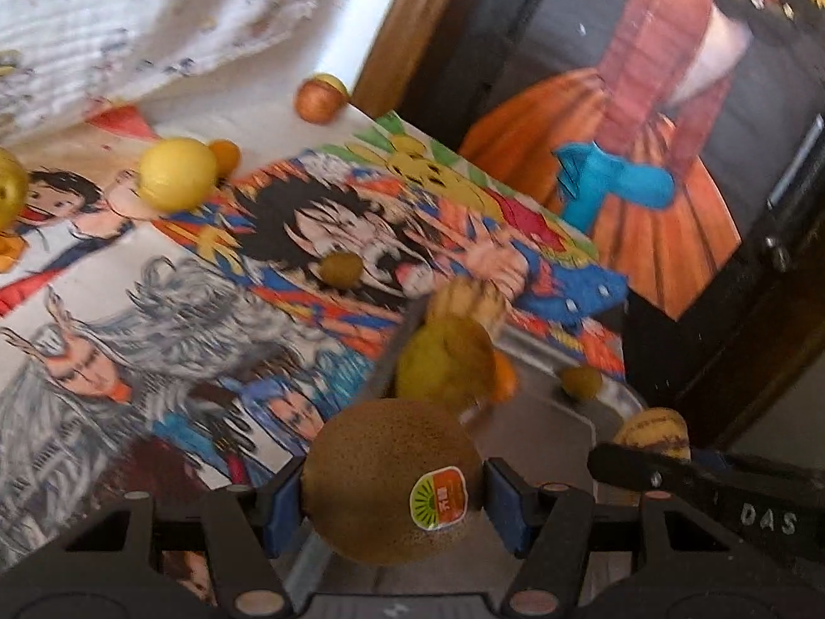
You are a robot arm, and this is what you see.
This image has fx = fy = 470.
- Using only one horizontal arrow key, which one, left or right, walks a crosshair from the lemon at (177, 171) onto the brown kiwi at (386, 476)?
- right
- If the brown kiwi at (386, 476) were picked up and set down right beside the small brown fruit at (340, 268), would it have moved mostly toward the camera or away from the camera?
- away from the camera
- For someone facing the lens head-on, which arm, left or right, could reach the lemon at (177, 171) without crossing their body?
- right
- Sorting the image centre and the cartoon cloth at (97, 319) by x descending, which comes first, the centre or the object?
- the centre
